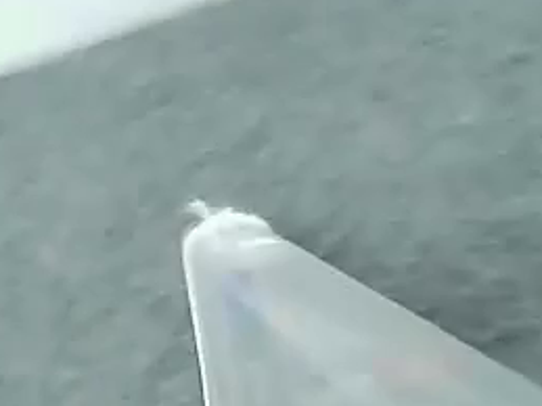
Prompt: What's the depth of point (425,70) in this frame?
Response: The depth is 381 millimetres.

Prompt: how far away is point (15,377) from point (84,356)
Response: ~26 millimetres

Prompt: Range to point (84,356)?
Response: Looks like 341 millimetres.

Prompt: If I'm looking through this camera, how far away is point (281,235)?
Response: Its depth is about 351 millimetres.

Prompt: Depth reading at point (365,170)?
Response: Looks like 359 millimetres.

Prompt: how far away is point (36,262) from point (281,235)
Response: Roughly 95 millimetres.

